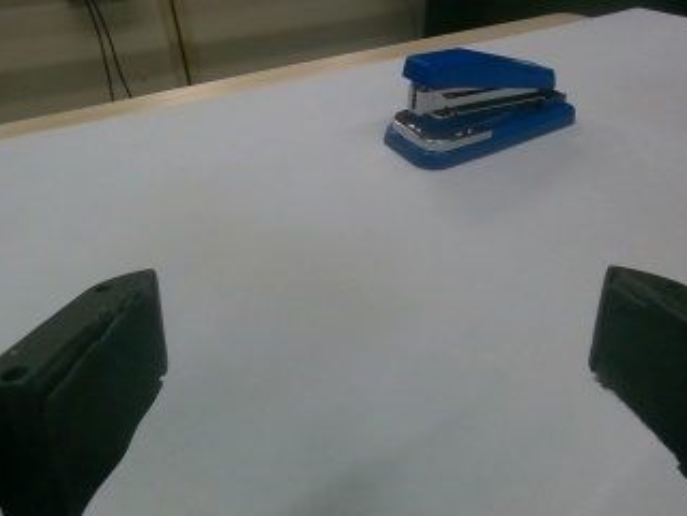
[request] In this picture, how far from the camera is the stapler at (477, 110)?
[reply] 295 mm
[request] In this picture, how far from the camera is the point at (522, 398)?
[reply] 166 mm
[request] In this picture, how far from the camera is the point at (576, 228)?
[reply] 240 mm
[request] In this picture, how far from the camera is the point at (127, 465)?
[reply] 148 mm
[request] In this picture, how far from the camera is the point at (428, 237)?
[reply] 235 mm
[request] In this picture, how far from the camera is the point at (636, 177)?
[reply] 277 mm
